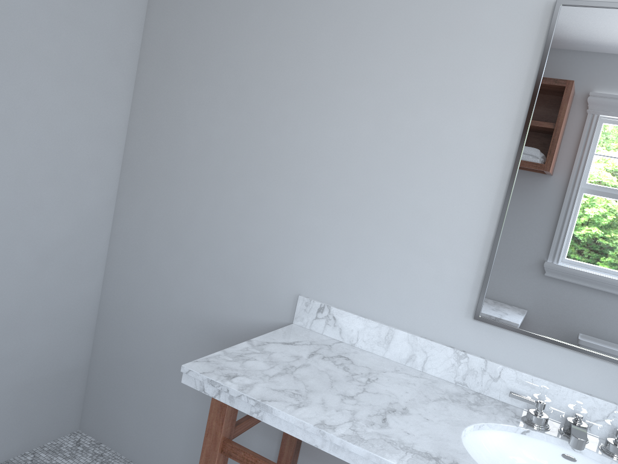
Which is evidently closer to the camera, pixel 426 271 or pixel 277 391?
pixel 277 391

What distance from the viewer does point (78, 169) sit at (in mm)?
2188

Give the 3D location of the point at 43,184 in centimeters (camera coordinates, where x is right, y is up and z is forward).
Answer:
(-102, 18, 206)

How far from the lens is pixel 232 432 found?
1469 mm

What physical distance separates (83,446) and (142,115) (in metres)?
1.51

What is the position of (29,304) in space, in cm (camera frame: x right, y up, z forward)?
(-112, -29, 214)

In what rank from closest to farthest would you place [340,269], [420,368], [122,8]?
[420,368], [340,269], [122,8]

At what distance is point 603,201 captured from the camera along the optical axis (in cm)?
151

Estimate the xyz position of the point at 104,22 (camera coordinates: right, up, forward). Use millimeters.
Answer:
(-811, 831, 2126)

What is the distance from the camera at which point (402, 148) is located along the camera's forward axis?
1796 millimetres

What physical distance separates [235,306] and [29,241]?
0.83 meters

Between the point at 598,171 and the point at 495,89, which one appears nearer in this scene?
the point at 598,171

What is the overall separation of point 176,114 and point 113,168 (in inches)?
15.2

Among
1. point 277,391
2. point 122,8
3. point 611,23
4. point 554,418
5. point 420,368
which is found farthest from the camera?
point 122,8

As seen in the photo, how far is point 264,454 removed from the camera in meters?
2.08

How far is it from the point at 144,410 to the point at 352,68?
1.69m

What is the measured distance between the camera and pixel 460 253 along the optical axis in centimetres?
172

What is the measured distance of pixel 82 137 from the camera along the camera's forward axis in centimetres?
217

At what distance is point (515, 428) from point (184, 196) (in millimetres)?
1484

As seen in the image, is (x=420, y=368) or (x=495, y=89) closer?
(x=495, y=89)

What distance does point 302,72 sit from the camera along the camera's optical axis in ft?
6.42

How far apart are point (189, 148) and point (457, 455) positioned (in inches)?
60.5

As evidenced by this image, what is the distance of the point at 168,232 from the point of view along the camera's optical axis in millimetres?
2267
